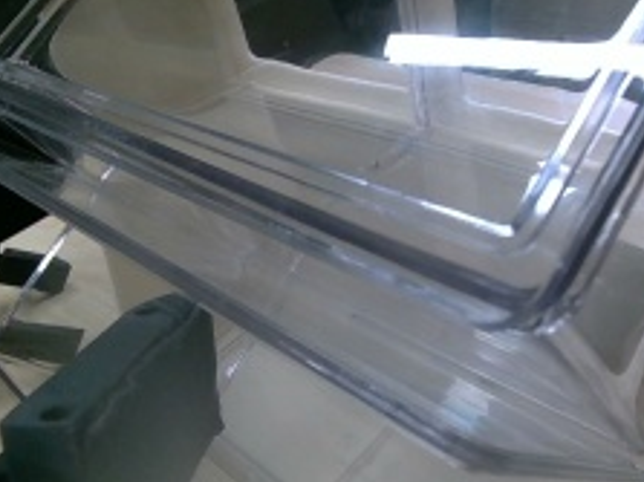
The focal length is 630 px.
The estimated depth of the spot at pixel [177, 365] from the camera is 8.8 cm.
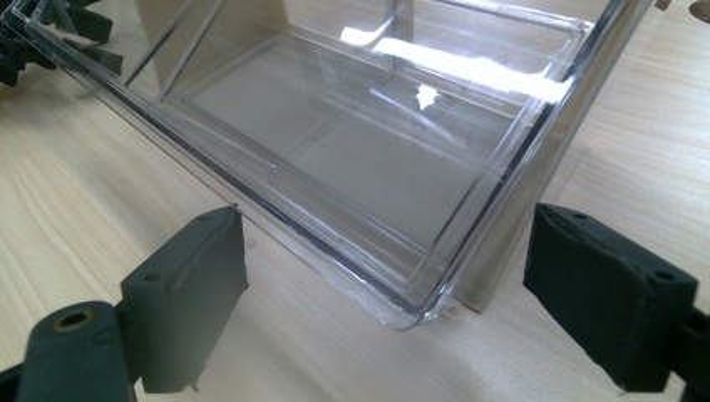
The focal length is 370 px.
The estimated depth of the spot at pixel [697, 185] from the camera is 18.7 cm.
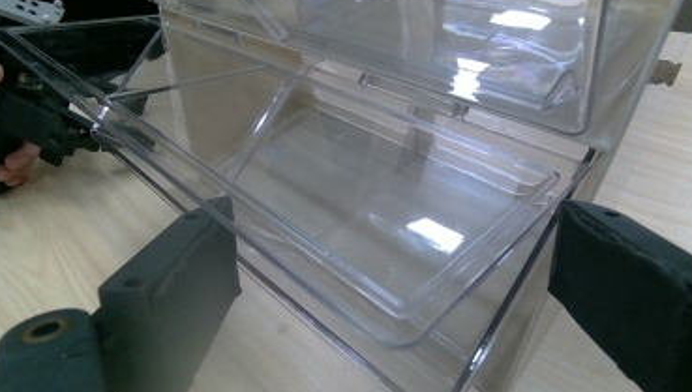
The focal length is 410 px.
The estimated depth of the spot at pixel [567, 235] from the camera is 9.0 cm.
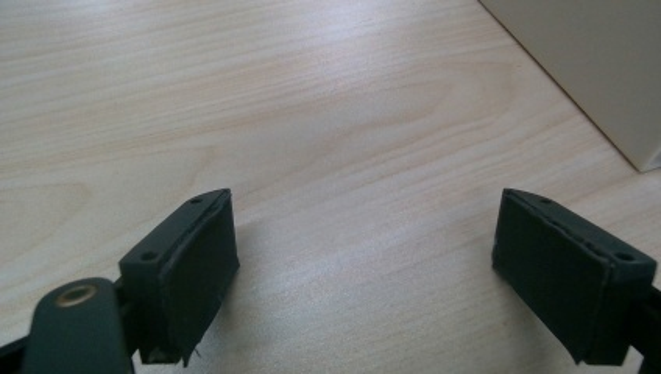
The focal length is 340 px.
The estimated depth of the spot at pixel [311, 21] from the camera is 19.5 cm.
